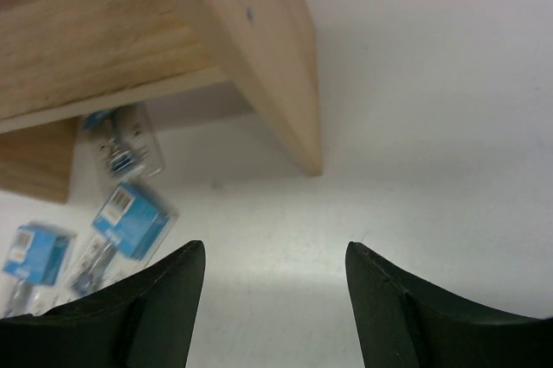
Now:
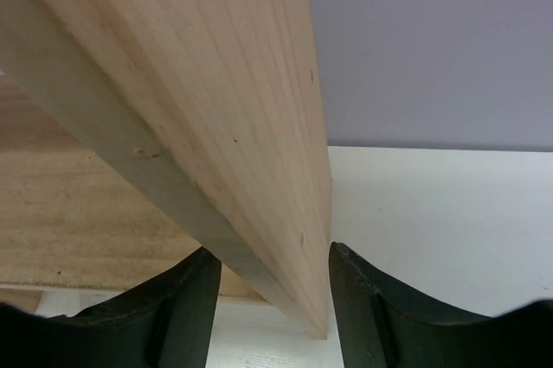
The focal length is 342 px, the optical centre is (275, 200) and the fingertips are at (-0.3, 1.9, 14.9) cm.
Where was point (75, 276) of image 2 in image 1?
[59, 97]
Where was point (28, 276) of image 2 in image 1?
[21, 109]
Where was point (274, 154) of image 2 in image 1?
out of view
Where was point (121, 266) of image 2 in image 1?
[94, 78]
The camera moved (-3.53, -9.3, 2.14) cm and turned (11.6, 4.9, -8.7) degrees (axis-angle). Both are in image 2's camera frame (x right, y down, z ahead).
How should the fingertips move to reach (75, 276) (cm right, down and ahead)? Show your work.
Match in image 1: (59, 97)
Lens distortion: small
Corrected for the turn = (59, 97) rotated by (-11.6, -4.9, 8.7) degrees = (41, 132)
Disparity in y = 132 - 276 = -144 px
Pixels from centre = 132 - 200 = -68 px
Depth = (focal length * move down - pixels from centre * move ahead) / disparity = (342 * (-9.3) - (-68) * 2.14) / (-144) = (-3180.6 - (-145.52)) / (-144) = -3035.08 / (-144) = 21.1 cm
Right of the camera = (x - centre x) * depth / focal length = (75 - 275) * 21.1 / 342 = -12.3 cm
Down from the camera = (y - centre y) * depth / focal length = (276 - 200) * 21.1 / 342 = 4.7 cm
From the fingertips = (right, down, depth) - fingertips = (-12.3, 4.7, 21.1) - (-0.3, 1.9, 14.9) = (-12.0, 2.8, 6.2) cm
Would the fingertips close on that exact spot? no
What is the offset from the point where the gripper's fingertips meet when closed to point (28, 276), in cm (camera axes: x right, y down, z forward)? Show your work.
Match in image 1: (21, 109)
Lens distortion: small
Corrected for the turn = (21, 109) rotated by (-11.6, -4.9, 8.7) degrees = (-2, 137)
Disparity in y = 137 - 276 = -139 px
Pixels from centre = 137 - 200 = -63 px
Depth = (focal length * move down - pixels from centre * move ahead) / disparity = (342 * (-9.3) - (-63) * 2.14) / (-139) = (-3180.6 - (-134.82)) / (-139) = -3045.78 / (-139) = 21.9 cm
Right of the camera: about -16.0 cm
Down from the camera: about 4.9 cm
From the fingertips = (right, down, depth) - fingertips = (-16.0, 4.9, 21.9) - (-0.3, 1.9, 14.9) = (-15.7, 3.0, 7.0) cm
Would the fingertips close on that exact spot? no
